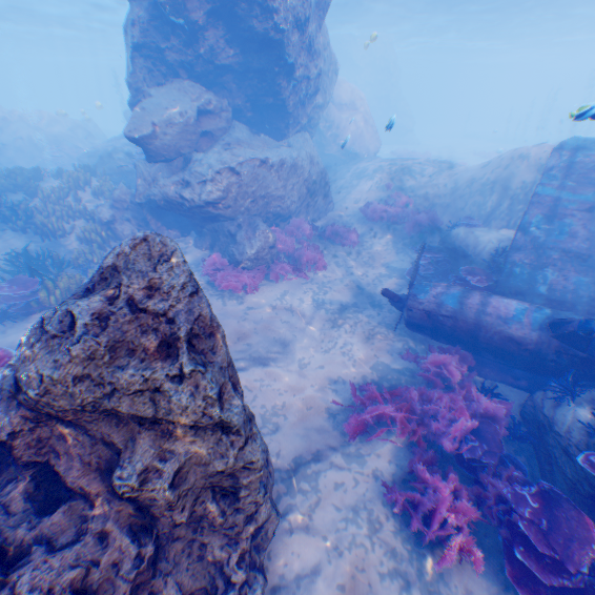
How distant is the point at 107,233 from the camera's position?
40.6ft

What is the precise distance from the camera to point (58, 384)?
283 centimetres

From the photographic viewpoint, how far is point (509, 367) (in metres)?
7.90

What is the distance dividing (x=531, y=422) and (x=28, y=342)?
8252 millimetres

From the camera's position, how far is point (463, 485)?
5.58 metres

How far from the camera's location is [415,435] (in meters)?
6.42

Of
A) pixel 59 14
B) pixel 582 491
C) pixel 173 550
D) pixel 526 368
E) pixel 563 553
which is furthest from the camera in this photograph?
pixel 59 14

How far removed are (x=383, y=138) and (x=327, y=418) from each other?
44900 millimetres

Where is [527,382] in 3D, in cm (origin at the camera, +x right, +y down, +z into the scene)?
(515, 189, 761)

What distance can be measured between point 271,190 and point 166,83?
5175mm

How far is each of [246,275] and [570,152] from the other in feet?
33.2

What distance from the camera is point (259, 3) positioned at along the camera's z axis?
32.6 ft

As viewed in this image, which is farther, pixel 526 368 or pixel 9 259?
pixel 9 259

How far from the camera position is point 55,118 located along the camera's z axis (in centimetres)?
2415

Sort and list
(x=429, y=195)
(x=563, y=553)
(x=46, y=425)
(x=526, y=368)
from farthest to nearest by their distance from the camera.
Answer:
(x=429, y=195) > (x=526, y=368) > (x=563, y=553) > (x=46, y=425)

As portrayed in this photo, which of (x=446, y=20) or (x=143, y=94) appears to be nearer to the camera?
(x=143, y=94)

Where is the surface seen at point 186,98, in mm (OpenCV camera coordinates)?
(-3789, -6813, 11288)

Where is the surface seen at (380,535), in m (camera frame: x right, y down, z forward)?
(1.23, 3.54, 5.13)

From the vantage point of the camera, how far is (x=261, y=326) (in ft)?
29.9

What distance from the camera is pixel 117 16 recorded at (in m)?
33.5

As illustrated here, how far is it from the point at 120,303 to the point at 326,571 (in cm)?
439

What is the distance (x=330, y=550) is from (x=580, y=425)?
447 cm

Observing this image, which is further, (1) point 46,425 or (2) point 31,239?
(2) point 31,239
